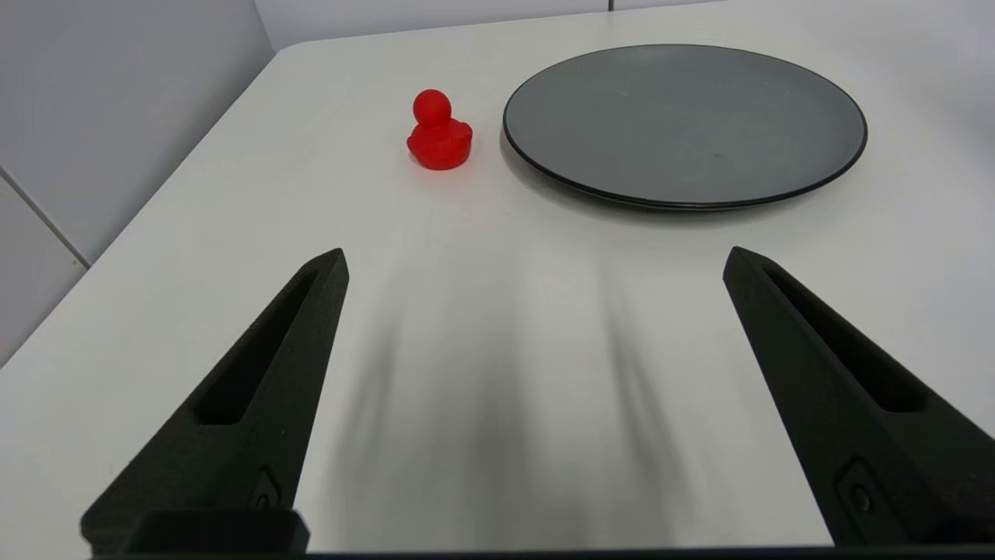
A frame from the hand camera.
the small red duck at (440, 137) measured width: 3.8cm
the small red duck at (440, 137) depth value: 33.4cm
